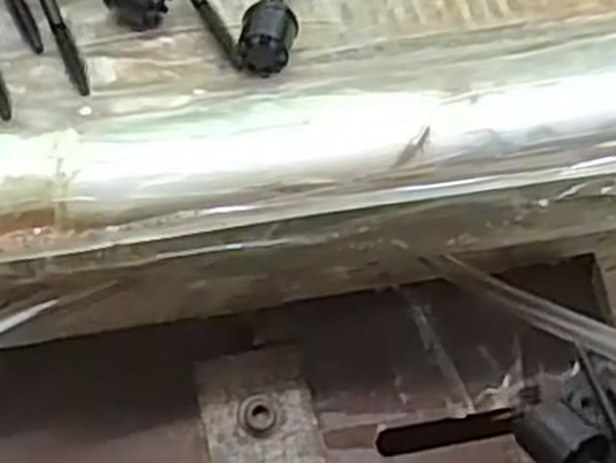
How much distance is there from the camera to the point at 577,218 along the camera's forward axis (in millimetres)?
265

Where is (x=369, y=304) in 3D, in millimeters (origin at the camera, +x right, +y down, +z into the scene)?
(20, 24, 320)

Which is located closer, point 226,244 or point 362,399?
point 226,244

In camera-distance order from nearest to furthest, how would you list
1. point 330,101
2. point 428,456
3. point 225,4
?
1. point 330,101
2. point 225,4
3. point 428,456

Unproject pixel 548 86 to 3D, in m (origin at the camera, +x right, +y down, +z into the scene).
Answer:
(0.062, -0.037, 0.256)

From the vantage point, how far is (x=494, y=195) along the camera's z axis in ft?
0.836

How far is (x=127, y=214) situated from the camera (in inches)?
9.13

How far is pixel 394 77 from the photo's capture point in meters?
0.257

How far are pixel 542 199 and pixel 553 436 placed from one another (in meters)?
0.072

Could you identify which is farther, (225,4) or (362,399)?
(362,399)

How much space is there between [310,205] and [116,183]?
0.048 metres

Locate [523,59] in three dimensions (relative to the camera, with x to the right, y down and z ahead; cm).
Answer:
(5.8, -4.6, 26.7)

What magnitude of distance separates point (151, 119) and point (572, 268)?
0.165 meters

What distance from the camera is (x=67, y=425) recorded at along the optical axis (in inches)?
11.73

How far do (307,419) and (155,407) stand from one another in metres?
0.048

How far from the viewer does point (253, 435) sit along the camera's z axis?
0.298 m

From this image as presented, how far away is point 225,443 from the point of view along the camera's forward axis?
0.297m

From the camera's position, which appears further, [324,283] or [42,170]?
[324,283]

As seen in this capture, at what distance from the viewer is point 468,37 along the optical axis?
11.04 inches

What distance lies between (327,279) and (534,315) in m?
0.074

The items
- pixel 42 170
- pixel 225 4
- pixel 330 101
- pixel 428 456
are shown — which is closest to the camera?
pixel 42 170

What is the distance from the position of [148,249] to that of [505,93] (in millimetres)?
99

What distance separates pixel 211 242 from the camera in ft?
0.794
